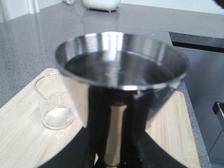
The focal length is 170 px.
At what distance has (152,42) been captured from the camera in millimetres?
103

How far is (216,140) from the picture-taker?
906 millimetres

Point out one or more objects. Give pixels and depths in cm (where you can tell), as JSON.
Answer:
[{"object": "beaker", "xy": [56, 105]}, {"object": "jigger", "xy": [121, 66], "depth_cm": 10.9}]

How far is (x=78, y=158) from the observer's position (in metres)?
0.065

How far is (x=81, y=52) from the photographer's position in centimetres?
10.2

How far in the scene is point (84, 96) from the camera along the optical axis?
0.061 meters

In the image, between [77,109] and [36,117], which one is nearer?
[77,109]

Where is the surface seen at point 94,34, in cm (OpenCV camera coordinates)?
(-1.1, -2.5, 10.4)

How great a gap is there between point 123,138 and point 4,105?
25.3cm

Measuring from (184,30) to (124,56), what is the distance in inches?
29.95

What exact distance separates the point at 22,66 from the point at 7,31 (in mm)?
267

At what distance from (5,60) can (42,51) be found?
9.3 cm

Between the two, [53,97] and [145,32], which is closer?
[53,97]

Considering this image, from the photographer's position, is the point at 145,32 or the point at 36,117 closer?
the point at 36,117

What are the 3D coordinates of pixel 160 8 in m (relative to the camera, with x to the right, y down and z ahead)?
(0.338, -0.476, 1.211)

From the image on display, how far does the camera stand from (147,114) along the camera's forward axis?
0.067 m

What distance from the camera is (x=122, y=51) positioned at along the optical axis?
11.0 cm

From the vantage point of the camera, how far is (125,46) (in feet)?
0.358
